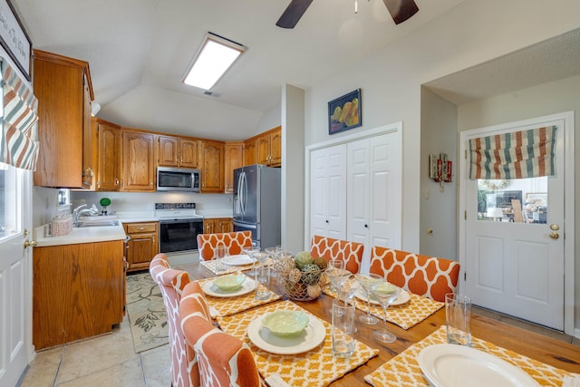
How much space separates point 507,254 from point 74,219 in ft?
17.1

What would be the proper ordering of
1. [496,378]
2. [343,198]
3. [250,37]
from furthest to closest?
1. [343,198]
2. [250,37]
3. [496,378]

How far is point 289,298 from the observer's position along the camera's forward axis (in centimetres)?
125

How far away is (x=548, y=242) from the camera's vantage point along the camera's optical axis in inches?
92.3

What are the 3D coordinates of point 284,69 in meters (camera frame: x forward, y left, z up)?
(3.09, 0.07, 1.55)

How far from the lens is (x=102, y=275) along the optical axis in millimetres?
2146

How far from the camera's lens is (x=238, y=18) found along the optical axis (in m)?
2.20

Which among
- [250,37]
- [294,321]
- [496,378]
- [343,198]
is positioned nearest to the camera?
[496,378]

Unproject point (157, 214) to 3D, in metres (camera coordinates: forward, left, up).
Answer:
(4.50, 2.41, -0.38)

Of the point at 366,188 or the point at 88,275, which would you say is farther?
the point at 366,188

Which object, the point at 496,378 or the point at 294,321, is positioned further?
the point at 294,321

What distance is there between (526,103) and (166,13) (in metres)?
3.50

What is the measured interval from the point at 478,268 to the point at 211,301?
296 centimetres

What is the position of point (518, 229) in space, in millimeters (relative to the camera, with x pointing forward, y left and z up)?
(2523, -2329, -369)

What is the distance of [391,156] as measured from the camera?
2.55m

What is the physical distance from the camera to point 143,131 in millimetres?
4145

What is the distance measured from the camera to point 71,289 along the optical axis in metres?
2.01

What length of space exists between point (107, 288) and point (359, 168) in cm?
275

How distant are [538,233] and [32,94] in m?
4.34

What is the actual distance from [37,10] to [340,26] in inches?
87.3

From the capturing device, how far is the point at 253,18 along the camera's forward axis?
2.20 meters

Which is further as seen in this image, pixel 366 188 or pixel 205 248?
pixel 366 188

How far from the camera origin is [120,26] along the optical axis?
205 centimetres
